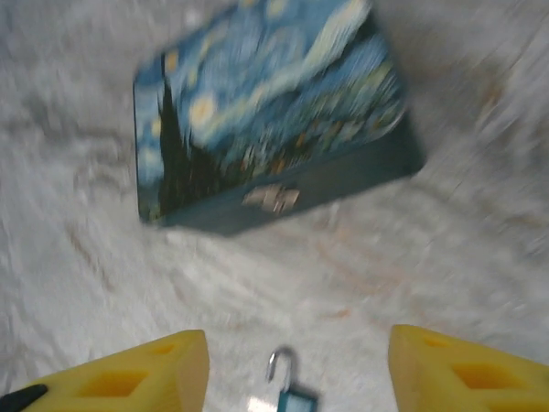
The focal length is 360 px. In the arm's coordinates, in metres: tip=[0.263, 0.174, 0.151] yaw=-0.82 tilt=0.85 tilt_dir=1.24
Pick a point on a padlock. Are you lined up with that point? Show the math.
Padlock: at (295, 406)
Spot straight below the gripper: (408, 326)
Error right in the image ≈ -0.075 m
Error up in the image ≈ -0.048 m
Image right, in the arm's axes = (cos(yaw), sin(yaw)) = (cos(-0.82), sin(-0.82)) = (0.682, -0.731)
Image up, in the arm's axes = (-sin(yaw), cos(yaw)) = (0.731, 0.682)
Move = error right · image right + error up · image up = -0.075 · (0.682, -0.731) + (-0.048) · (0.731, 0.682) = (-0.086, 0.022) m
New position = tip + move = (0.263, 0.174) + (-0.086, 0.022) = (0.177, 0.196) m
Length of the move = √((-0.086)² + 0.022²) = 0.089 m
Lined up (within 0.02 m)? 0.089 ≥ 0.02, so no
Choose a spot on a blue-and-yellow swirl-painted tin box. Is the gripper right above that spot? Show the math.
Blue-and-yellow swirl-painted tin box: at (265, 108)
Spot straight below the gripper: (408, 326)
Error right in the image ≈ -0.047 m
Error up in the image ≈ 0.117 m
Image right, in the arm's axes = (cos(yaw), sin(yaw)) = (cos(-0.82), sin(-0.82)) = (0.682, -0.731)
Image up, in the arm's axes = (-sin(yaw), cos(yaw)) = (0.731, 0.682)
Move = error right · image right + error up · image up = -0.047 · (0.682, -0.731) + 0.117 · (0.731, 0.682) = (0.053, 0.114) m
New position = tip + move = (0.263, 0.174) + (0.053, 0.114) = (0.316, 0.288) m
Length of the move = √(0.053² + 0.114²) = 0.126 m
Lined up (within 0.02 m)? 0.126 ≥ 0.02, so no
